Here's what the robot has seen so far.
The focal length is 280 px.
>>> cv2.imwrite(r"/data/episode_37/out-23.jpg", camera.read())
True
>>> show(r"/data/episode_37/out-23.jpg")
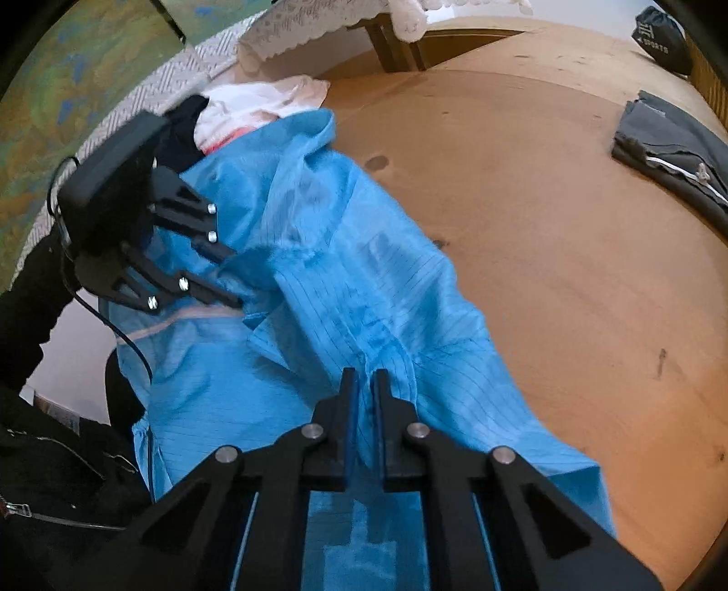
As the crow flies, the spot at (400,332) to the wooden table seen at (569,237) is 128 mm.
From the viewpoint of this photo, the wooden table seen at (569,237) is 142 mm away.
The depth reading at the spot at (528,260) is 148 mm.
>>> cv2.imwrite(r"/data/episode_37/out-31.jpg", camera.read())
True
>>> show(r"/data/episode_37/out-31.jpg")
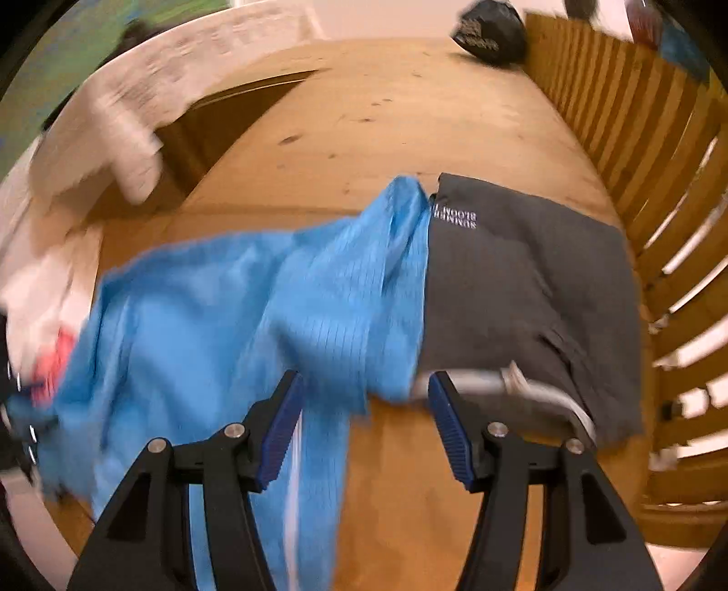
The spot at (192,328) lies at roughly 226 mm from the camera.
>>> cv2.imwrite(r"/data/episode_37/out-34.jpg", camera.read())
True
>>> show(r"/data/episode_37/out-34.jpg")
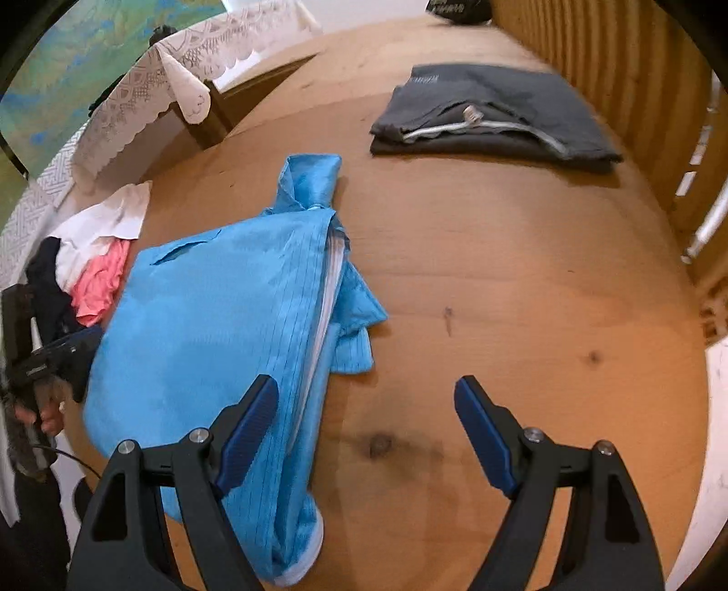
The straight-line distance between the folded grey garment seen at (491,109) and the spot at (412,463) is 365 mm.
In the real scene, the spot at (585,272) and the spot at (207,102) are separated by 656 mm, point to point.
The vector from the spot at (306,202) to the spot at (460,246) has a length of 147 mm.
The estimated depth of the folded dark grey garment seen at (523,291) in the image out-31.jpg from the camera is 200 mm.
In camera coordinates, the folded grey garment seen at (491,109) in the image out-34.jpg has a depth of 249 mm.
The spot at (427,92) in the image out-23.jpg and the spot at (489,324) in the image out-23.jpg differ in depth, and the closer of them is the spot at (489,324) in the image out-23.jpg.
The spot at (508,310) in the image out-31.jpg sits 196 mm from the camera.
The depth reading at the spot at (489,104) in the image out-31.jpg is 405 mm.
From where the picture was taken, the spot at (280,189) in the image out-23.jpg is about 196 mm away.
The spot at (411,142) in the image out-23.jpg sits 259 mm from the camera.
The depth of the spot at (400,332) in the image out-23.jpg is 145 mm.
